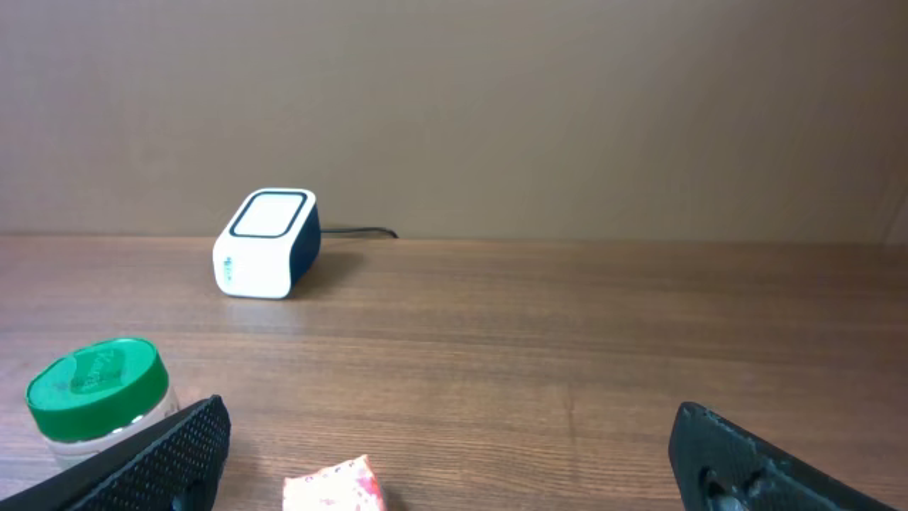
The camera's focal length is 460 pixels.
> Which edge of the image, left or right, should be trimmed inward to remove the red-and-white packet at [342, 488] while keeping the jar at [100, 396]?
right
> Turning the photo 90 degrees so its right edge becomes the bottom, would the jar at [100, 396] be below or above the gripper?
above
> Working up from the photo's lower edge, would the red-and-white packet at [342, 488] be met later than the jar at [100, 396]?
no
